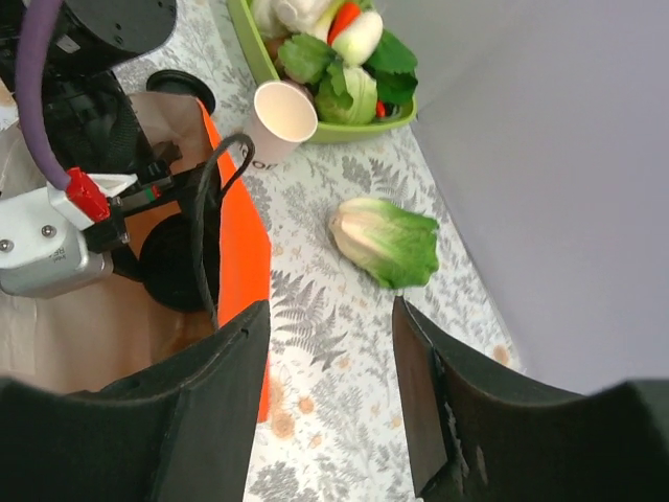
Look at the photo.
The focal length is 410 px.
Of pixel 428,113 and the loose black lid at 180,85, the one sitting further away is pixel 428,113.
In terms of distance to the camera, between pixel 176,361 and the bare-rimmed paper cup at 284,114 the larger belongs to the bare-rimmed paper cup at 284,114.
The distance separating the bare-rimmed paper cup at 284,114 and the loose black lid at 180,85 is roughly 0.157 metres.
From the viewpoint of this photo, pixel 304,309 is 0.574 metres away.
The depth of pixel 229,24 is 0.670 metres.
